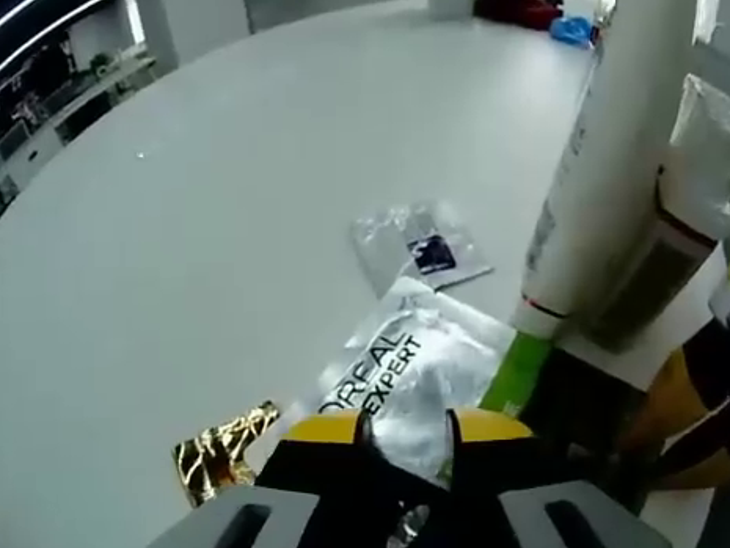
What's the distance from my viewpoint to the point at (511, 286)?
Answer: About 16.0 cm.
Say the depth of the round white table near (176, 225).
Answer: About 23.0 cm.
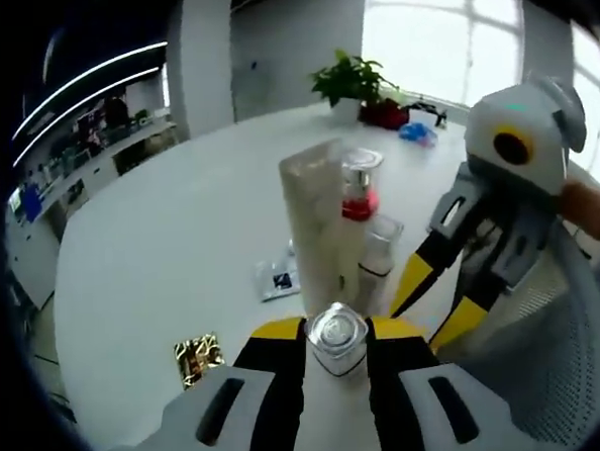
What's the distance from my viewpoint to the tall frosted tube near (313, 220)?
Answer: About 12.5 cm.
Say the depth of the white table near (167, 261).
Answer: About 30.7 cm.
